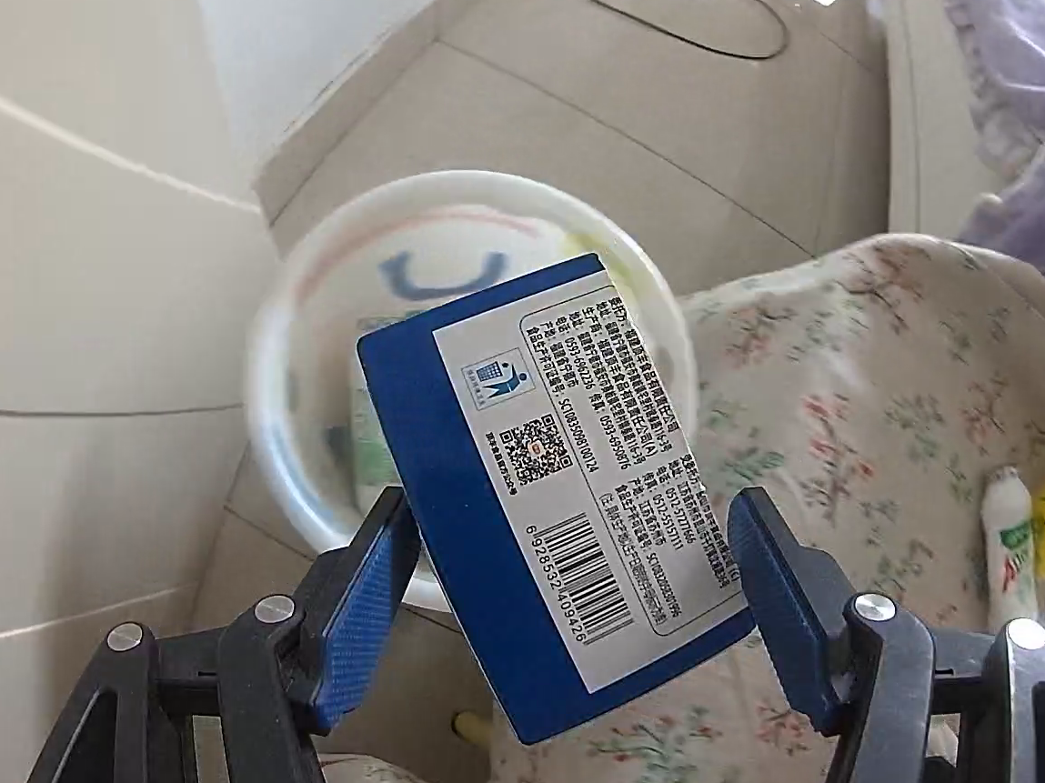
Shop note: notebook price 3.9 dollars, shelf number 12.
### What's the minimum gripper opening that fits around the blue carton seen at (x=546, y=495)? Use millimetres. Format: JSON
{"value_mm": 58}

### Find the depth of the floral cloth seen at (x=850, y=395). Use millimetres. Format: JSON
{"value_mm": 265}

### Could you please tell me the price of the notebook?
3.9 dollars

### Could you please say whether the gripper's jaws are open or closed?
They are open.

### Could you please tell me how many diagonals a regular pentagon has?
A regular pentagon has five diagonals.

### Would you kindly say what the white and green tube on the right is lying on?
The tube is lying on the floral cloth.

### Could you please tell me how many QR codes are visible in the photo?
There is one QR code visible.

